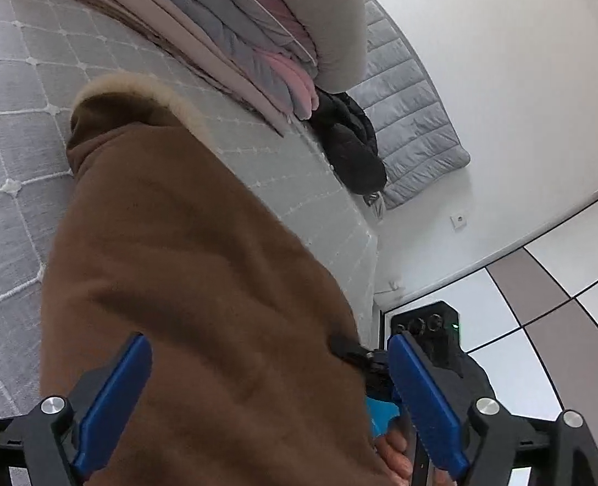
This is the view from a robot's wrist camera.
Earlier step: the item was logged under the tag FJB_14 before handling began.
Query: At what distance from the camera does pixel (349,183) appear?
Result: 1.35 m
Query: How far from the camera would you say pixel (407,26) is?
Result: 1.67 m
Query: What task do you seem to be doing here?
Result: I seem to be handling a brown garment laid out on a grey patterned surface, perhaps to fold or straighten it.
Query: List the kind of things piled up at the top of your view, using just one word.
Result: Fabrics
Query: Is pixel (256,71) further away from the camera than the black garment at (353,144)?
Result: No
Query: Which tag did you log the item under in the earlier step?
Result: The item was logged under the tag FJB_14.
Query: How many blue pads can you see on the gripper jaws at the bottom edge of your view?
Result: There are two blue pads.
Query: How far does the camera sit from pixel (4,405)?
Result: 0.12 m
